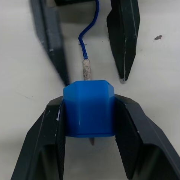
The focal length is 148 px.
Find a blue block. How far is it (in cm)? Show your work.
Position in the image: (88, 112)
Endpoints: (88, 80), (90, 137)
Size in the image = sqrt((90 - 88)^2 + (137 - 80)^2) = 57 px
Physical size: about 3.0 cm
Depth = focal length * physical size / size in the image = 148 * 3.0 / 57 = 7.8 cm
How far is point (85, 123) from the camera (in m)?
0.08
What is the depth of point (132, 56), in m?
0.10
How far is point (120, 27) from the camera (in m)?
0.10
